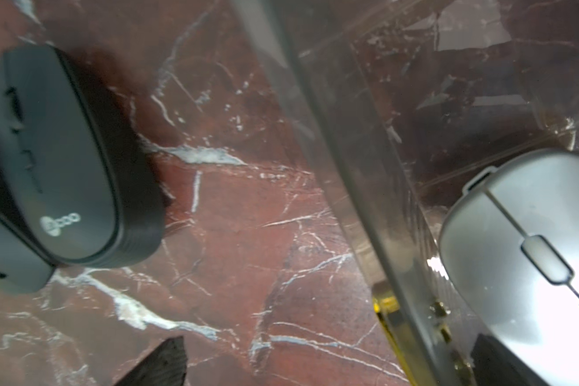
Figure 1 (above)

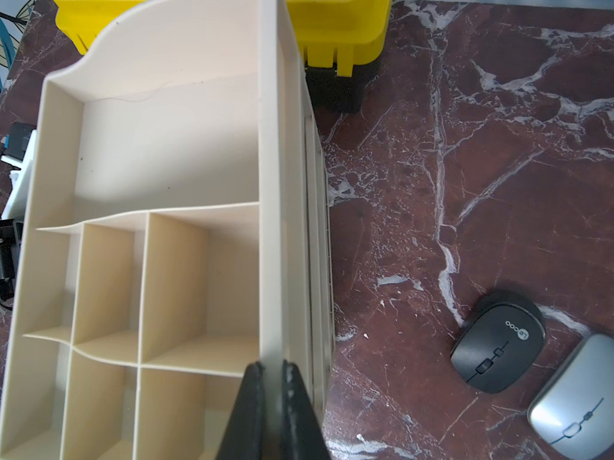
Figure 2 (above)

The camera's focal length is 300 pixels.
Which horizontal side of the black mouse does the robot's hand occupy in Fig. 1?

right

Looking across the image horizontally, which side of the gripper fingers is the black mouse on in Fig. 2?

right

